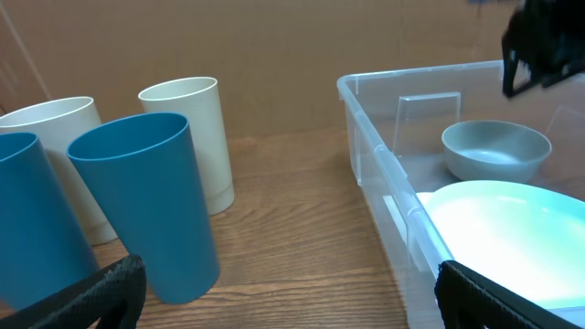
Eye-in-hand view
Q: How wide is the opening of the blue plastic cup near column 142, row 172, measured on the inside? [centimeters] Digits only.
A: 9
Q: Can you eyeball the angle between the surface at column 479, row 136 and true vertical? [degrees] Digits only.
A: 26
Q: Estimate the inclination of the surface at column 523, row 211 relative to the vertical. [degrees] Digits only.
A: 71
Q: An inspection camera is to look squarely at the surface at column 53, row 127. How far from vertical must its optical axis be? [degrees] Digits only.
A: 86
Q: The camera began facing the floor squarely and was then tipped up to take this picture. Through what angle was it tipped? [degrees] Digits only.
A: 61
